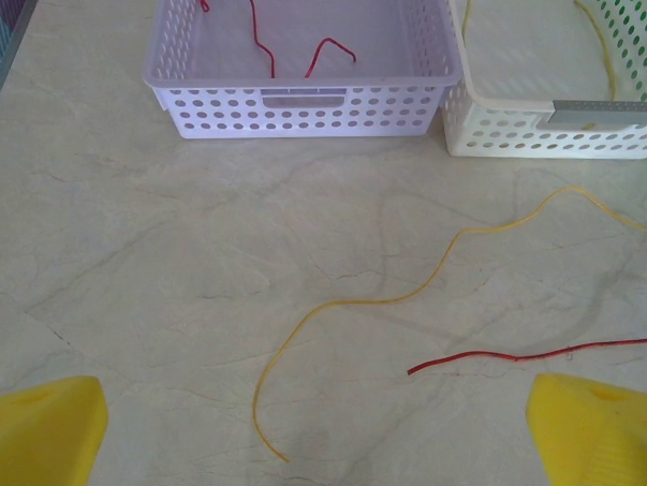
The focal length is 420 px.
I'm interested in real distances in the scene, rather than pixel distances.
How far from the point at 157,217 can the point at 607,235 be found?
0.393 metres

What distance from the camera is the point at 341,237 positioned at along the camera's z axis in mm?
361

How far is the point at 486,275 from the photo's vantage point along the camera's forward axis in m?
0.351

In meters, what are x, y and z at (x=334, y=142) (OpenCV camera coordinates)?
(0.010, -0.097, 0.403)

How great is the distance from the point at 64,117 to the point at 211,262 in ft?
0.734

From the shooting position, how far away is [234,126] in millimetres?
374

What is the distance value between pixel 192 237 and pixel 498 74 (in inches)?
13.93

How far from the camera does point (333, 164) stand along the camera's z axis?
0.392 metres

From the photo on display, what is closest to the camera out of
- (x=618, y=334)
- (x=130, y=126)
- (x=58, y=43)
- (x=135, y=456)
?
(x=135, y=456)

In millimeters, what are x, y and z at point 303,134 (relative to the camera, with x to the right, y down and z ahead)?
(-19, -102, 395)

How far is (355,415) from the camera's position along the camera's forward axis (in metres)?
0.302

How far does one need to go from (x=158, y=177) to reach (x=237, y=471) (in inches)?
9.98

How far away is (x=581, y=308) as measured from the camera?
1.119ft

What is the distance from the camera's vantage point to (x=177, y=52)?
1.282ft

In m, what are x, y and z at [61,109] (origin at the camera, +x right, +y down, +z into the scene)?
(-0.262, -0.133, 0.410)

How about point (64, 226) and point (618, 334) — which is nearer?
point (618, 334)

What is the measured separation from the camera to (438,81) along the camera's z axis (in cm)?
33.2

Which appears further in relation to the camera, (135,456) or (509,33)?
(509,33)

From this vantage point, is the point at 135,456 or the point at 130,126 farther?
the point at 130,126

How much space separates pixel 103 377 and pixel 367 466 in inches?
7.90

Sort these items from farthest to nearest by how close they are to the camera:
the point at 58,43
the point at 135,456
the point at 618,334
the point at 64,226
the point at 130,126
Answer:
the point at 58,43 → the point at 130,126 → the point at 64,226 → the point at 618,334 → the point at 135,456

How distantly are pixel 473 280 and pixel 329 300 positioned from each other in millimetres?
120

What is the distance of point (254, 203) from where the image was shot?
37.2 centimetres
